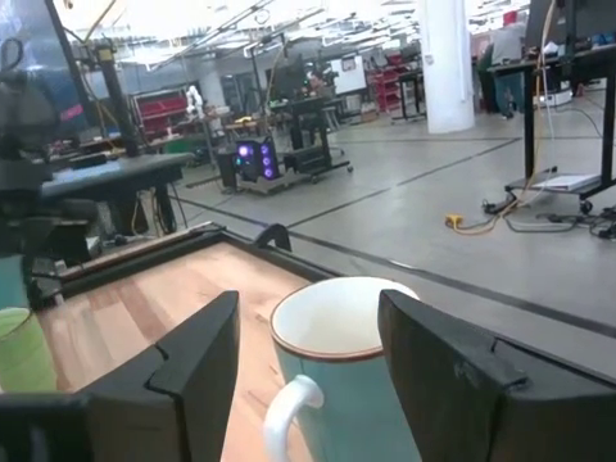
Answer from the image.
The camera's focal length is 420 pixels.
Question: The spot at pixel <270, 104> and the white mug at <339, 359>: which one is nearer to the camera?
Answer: The white mug at <339, 359>.

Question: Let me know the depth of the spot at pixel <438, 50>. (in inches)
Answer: 207.3 in.

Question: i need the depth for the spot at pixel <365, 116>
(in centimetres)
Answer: 595.6 cm.

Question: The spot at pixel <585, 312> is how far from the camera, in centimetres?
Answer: 183.7 cm.

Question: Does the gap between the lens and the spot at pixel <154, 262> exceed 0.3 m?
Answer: Yes.

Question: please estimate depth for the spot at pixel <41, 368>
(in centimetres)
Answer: 36.6 cm.

